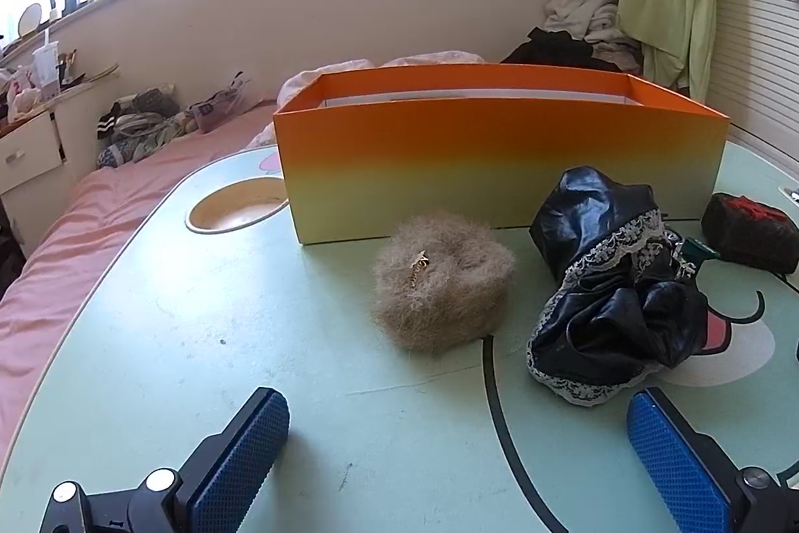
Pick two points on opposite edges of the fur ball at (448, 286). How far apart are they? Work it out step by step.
Actual size: about 4.5 cm
Edges: (374, 268), (506, 301)
Size in pixels = sqrt((506 - 374)^2 + (301 - 268)^2) = 136 px
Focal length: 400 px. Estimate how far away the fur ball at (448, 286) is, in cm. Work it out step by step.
Distance from the camera = focal length * actual size / size in pixels = 400 * 4.5 / 136 = 13.2 cm
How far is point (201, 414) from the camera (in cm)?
11.2
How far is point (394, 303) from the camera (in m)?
0.12
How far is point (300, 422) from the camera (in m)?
0.11
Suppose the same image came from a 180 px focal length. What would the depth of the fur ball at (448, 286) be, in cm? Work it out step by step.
Distance from the camera = focal length * actual size / size in pixels = 180 * 4.5 / 136 = 6.0 cm
